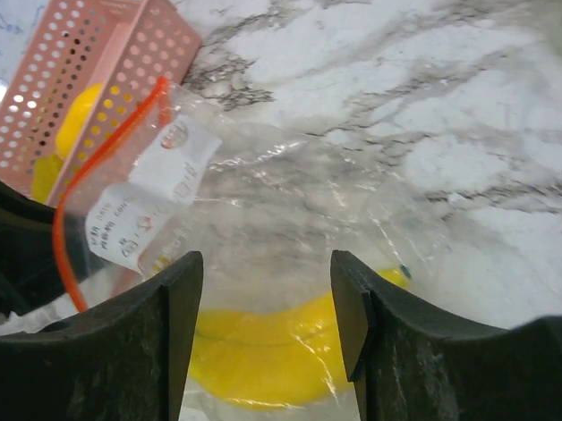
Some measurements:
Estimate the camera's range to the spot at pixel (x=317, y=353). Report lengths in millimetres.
235 mm
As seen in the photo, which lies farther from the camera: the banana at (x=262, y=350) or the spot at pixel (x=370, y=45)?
the spot at pixel (x=370, y=45)
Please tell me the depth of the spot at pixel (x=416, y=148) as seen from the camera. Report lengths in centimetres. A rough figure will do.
26 cm
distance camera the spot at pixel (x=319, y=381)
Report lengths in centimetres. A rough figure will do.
23 cm
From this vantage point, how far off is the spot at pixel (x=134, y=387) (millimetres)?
79 mm
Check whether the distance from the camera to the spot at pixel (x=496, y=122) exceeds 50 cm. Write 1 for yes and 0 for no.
0
